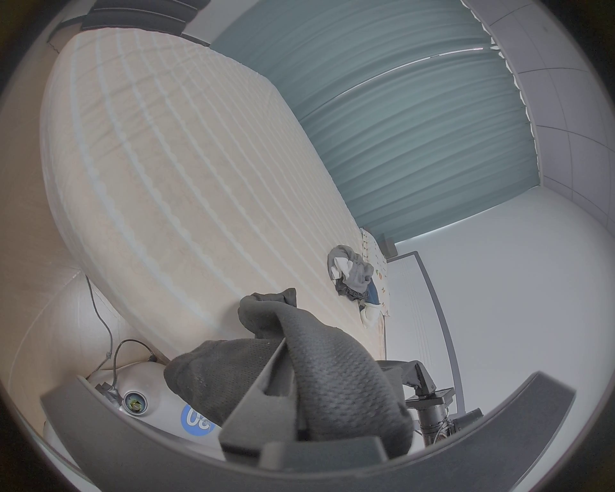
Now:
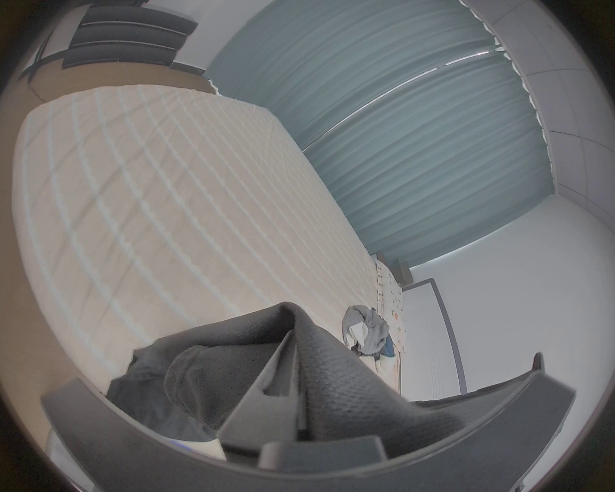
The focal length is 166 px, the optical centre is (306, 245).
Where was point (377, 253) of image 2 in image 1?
[364, 226]
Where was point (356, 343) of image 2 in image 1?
[342, 275]
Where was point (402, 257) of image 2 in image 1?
[387, 232]
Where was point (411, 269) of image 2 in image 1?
[396, 244]
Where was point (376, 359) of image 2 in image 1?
[361, 308]
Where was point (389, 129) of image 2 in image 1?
[381, 108]
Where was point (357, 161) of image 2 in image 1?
[349, 135]
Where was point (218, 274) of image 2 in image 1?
[218, 160]
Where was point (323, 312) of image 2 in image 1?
[309, 237]
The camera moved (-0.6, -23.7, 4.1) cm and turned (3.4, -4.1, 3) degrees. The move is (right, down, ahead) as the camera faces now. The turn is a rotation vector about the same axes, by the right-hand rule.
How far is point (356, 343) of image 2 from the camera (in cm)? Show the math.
In image 1: (342, 275)
Lens distortion: too large to triangulate
Depth by eye: about 58.9 cm
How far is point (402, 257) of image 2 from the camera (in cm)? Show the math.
In image 1: (387, 232)
Lens distortion: too large to triangulate
Depth by eye: about 172.9 cm
